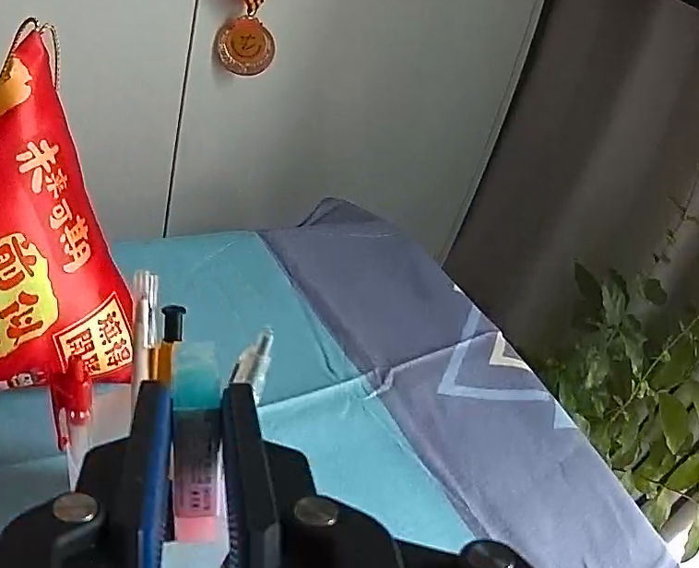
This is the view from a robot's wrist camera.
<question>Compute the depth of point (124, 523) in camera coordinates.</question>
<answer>approximately 0.074 m</answer>
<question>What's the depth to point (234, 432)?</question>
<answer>approximately 0.104 m</answer>
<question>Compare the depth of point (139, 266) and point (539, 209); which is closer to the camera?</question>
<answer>point (139, 266)</answer>
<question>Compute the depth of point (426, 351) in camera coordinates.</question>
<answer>approximately 0.430 m</answer>
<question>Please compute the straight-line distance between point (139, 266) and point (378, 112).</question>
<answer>approximately 0.446 m</answer>
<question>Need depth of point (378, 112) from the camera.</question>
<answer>approximately 0.739 m</answer>
